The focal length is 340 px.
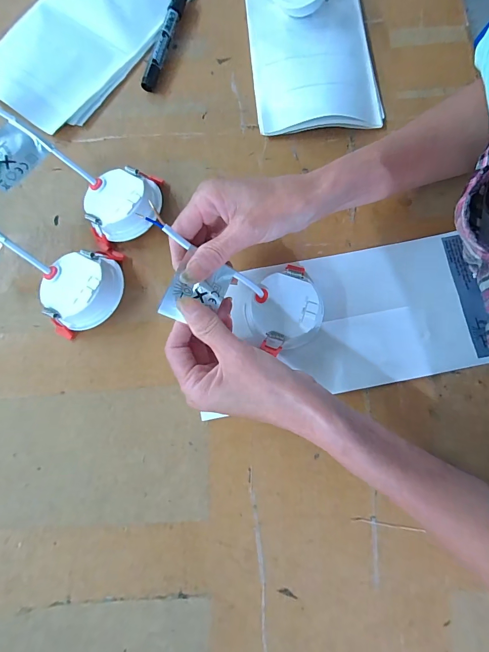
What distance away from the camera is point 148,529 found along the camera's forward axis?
0.306m

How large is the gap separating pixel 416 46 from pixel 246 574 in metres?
0.564

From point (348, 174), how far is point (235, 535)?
306 millimetres

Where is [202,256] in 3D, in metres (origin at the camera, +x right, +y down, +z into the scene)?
(-0.029, -0.051, 0.247)

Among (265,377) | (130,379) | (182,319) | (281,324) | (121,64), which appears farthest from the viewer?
(121,64)

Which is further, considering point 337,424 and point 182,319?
point 182,319

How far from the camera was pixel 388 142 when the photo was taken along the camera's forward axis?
10.23 inches

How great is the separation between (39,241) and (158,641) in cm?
35.7

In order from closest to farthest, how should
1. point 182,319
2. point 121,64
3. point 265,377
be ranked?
point 265,377, point 182,319, point 121,64

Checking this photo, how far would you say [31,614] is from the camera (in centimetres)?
30.4

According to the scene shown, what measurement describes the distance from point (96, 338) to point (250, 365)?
0.571 ft

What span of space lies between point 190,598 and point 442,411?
0.258m

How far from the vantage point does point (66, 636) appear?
300 mm

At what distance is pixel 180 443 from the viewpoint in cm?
31.5

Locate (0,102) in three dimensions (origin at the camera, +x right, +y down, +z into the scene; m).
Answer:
(-0.251, -0.234, 0.360)

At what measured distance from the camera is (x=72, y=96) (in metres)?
0.367

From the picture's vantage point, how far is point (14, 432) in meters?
0.325

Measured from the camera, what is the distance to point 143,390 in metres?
0.322

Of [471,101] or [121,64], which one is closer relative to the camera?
[471,101]

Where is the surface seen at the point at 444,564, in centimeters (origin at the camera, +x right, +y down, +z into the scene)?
(16.4, 19.2, 28.3)

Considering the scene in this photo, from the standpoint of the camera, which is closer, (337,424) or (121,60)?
(337,424)

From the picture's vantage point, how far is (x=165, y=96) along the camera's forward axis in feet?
1.207

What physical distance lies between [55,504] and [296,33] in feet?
1.720
